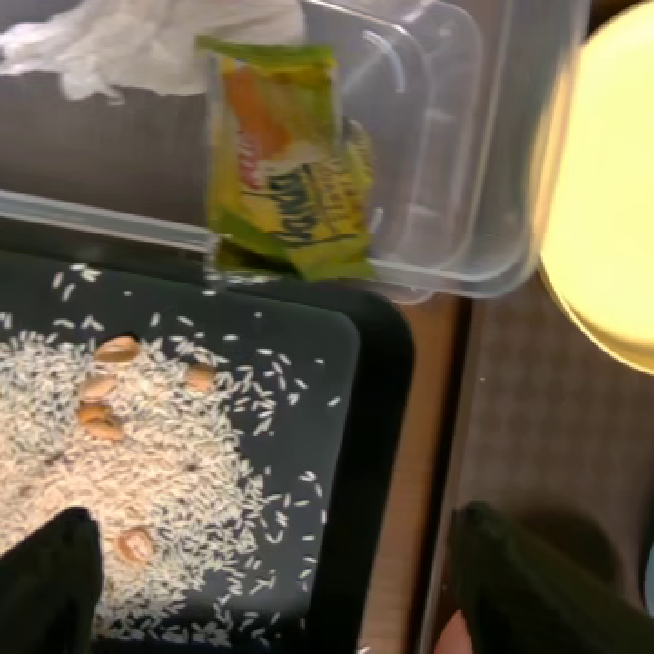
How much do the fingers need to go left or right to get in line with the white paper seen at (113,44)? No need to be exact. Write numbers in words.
Six centimetres left.

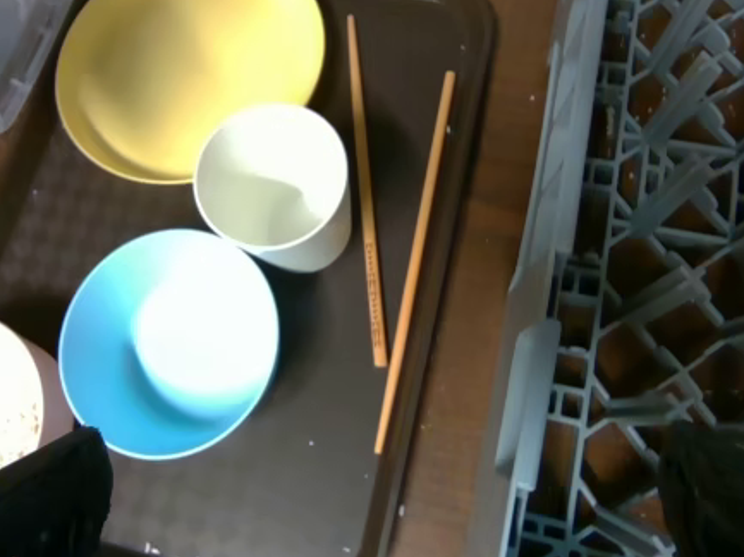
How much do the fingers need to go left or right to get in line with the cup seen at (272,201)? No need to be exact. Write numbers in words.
Six centimetres left.

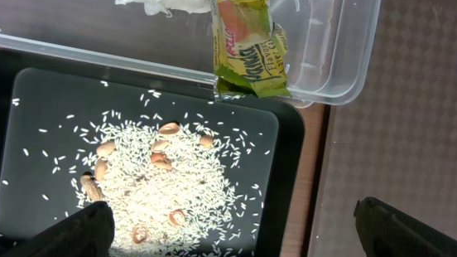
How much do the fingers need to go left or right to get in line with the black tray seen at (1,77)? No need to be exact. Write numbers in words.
Nineteen centimetres left.

